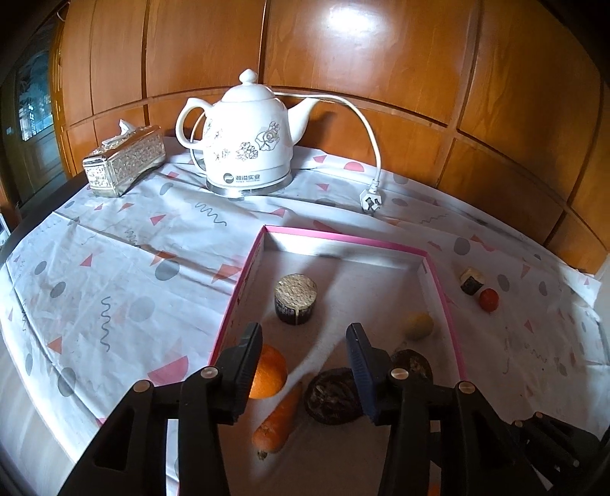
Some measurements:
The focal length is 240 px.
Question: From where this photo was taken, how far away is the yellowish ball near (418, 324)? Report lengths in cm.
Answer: The z-distance from the camera to the yellowish ball near (418, 324) is 18.3 cm.

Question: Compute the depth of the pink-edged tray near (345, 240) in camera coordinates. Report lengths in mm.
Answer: From where the picture was taken, the pink-edged tray near (345, 240) is about 245 mm away.

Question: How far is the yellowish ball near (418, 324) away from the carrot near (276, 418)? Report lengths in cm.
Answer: The real-world distance between the yellowish ball near (418, 324) and the carrot near (276, 418) is approximately 13.9 cm.

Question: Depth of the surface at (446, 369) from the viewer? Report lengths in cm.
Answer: Along the camera's viewing axis, the surface at (446, 369) is 16.1 cm out.

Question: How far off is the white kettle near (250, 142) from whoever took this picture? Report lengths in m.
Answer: Measured from the camera, the white kettle near (250, 142) is 0.290 m away.

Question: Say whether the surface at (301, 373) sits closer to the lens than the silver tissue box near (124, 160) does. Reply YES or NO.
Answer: YES

